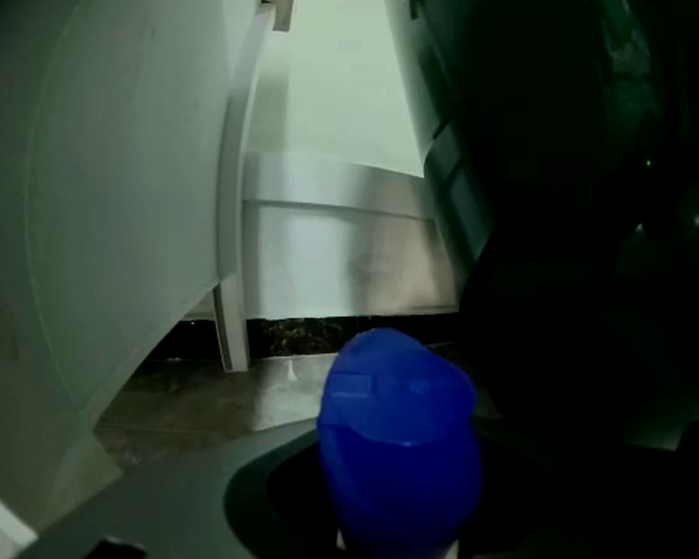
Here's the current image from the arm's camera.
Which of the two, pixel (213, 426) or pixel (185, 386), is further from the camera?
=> Pixel (185, 386)
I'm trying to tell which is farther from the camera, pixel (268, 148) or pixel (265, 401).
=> Pixel (268, 148)
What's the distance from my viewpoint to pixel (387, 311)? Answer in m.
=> Around 0.531 metres
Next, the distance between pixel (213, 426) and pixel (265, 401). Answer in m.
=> Around 0.095 metres
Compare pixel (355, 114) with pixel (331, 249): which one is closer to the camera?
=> Pixel (331, 249)
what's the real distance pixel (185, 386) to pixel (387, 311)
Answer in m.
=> Around 0.461 metres
